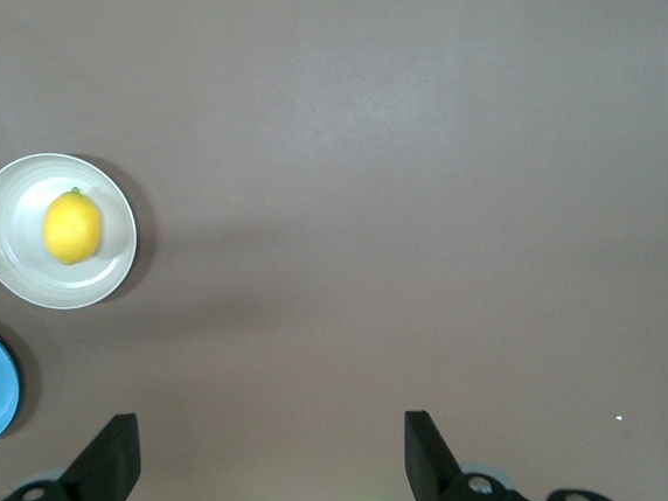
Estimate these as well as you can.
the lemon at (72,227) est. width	0.07 metres
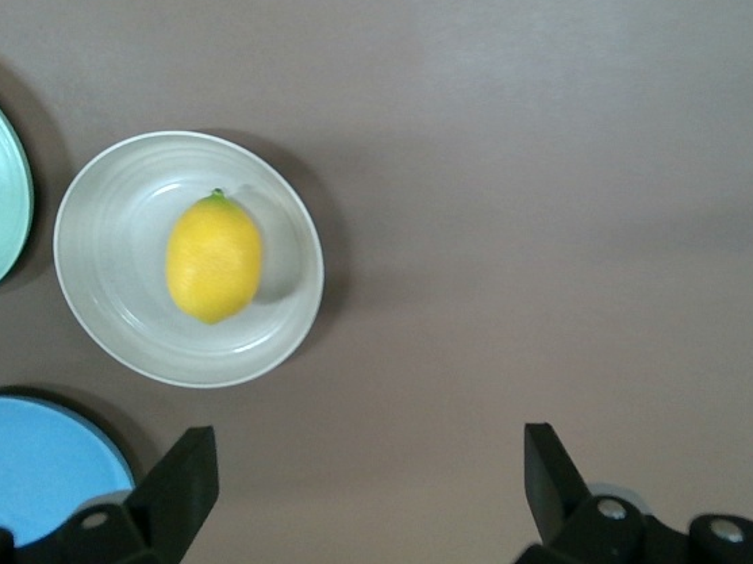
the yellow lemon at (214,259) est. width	0.06 metres
